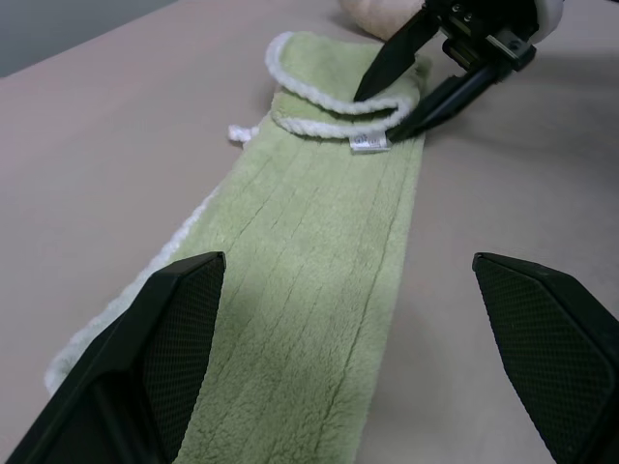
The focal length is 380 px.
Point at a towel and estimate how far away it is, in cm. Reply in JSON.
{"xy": [308, 217], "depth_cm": 21.4}
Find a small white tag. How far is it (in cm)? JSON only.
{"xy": [374, 142], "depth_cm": 24.9}
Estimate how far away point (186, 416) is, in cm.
7.4
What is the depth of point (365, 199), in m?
0.222
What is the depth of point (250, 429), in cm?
14.0
